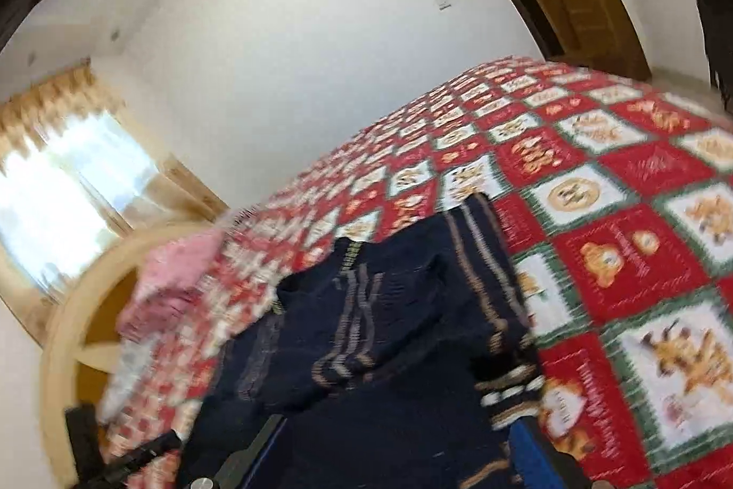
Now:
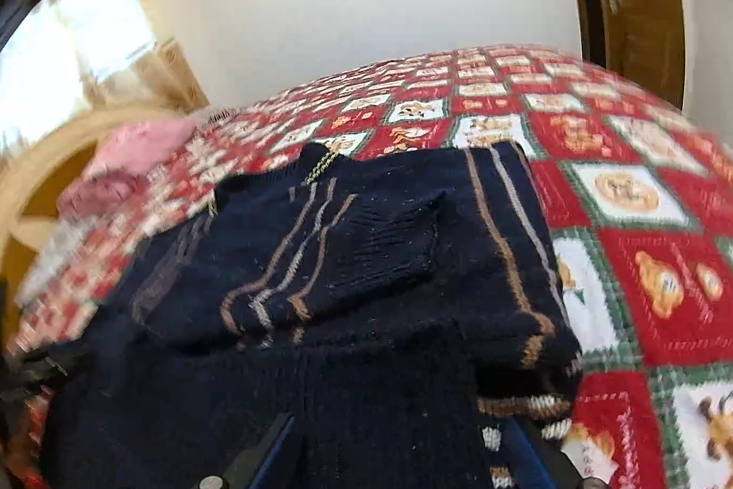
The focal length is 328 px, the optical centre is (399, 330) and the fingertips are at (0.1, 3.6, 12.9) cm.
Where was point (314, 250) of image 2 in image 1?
[365, 320]
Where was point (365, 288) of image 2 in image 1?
[403, 336]
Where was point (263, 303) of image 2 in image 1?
[343, 364]
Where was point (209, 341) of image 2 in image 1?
[311, 397]
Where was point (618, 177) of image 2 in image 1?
[567, 185]
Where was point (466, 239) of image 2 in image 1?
[456, 284]
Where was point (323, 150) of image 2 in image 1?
[348, 242]
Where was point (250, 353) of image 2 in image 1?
[342, 394]
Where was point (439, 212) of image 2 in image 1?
[440, 270]
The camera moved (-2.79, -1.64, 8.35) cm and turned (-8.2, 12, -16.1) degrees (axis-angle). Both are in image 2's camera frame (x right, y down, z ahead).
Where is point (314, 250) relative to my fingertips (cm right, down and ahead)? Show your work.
In image 1: (365, 320)
Lens distortion: too large to triangulate
Depth: about 18.9 cm
Right of the camera: about -5.1 cm
Down from the camera: about -4.9 cm
Offset = (right, down, depth) - fingertips = (-5.1, -4.9, 18.9) - (0.1, 3.6, 12.9) = (-5.2, -8.5, 6.0) cm
Between the fingers? no
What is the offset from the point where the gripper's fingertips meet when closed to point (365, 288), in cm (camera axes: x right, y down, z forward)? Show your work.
In image 1: (403, 336)
Lens distortion: small
Corrected for the turn = (403, 336) rotated by (8.2, -12, 16.1) degrees = (339, 280)
Shift in x = 339 - 365 = -26 px
Pixels from centre = 339 - 399 = -60 px
Depth = (focal length * move right - pixels from centre * move ahead) / shift = (328 * (-2.79) - (-60) * 8.35) / (-26) = (-915.12 - (-501)) / (-26) = -414.12 / (-26) = 15.9 cm
Right of the camera = (x - centre x) * depth / focal length = (365 - 399) * 15.9 / 328 = -1.6 cm
Down from the camera = (y - centre y) * depth / focal length = (288 - 330) * 15.9 / 328 = -2.0 cm
Offset = (right, down, depth) - fingertips = (-1.6, -2.0, 15.9) - (0.1, 3.6, 12.9) = (-1.7, -5.6, 3.0) cm
Between the fingers? no
